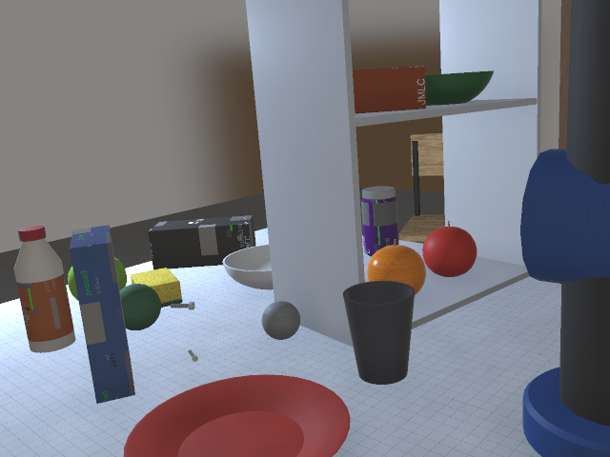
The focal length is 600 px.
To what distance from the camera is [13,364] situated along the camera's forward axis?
737mm

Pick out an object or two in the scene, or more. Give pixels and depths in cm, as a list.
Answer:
- ball [139, 306]: 77.9 cm
- box [102, 312]: 60.3 cm
- bottle [43, 293]: 74.8 cm
- sponge [161, 285]: 88.5 cm

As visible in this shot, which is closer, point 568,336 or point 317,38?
point 568,336

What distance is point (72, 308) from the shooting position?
91.8cm

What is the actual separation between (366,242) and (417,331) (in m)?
0.349

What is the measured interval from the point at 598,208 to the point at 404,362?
0.273 metres

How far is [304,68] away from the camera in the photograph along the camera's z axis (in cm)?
66.5

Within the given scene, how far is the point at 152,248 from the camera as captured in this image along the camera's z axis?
1.082m

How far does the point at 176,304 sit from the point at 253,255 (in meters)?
0.183

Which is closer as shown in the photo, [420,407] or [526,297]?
[420,407]

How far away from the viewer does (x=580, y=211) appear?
40.7cm

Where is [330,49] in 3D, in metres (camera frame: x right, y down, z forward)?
(0.027, -0.189, 0.625)

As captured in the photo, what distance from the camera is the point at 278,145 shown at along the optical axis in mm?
734

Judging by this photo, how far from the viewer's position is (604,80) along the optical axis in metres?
0.391

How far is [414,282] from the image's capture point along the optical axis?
2.544ft

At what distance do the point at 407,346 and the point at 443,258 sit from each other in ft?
0.914

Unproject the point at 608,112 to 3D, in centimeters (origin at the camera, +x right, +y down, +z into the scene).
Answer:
(20.6, -7.9, 39.3)
